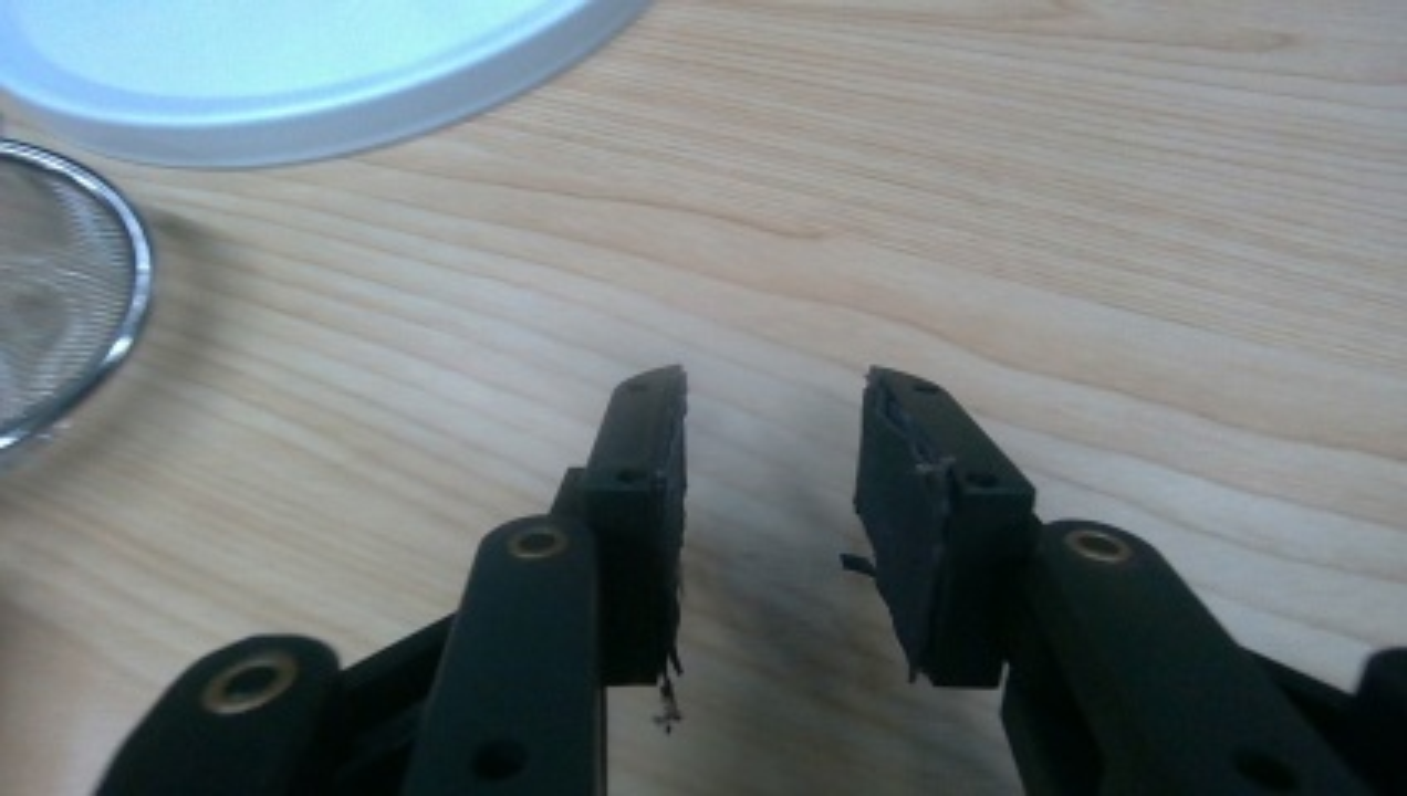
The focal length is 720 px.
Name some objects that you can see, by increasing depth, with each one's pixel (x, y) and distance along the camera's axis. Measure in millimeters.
- metal mesh strainer: [74, 257]; 156 mm
- white plastic lid: [147, 81]; 174 mm

